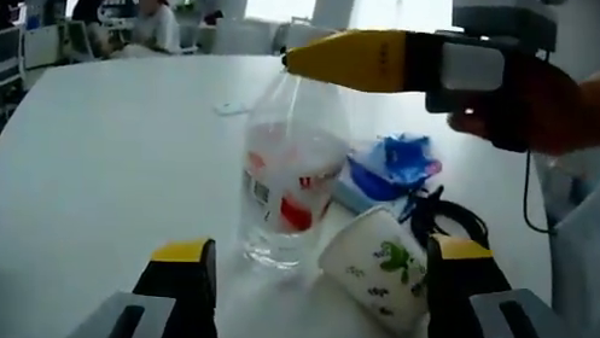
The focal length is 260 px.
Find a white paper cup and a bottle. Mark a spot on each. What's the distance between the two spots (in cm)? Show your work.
White paper cup: pixel (374, 257), depth ~ 14.7 cm
Bottle: pixel (296, 143), depth ~ 12.5 cm
Gap in the image plane ~ 8.8 cm
Depth gap = 14.7 - 12.5 = 2.2 cm
Distance = sqrt(gap in the image plane**2 + depth gap**2) = sqrt(8.8**2 + 2.2**2) = 9.1 cm
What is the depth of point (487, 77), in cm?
10.3
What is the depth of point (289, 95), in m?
0.126
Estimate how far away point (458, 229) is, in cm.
26.5
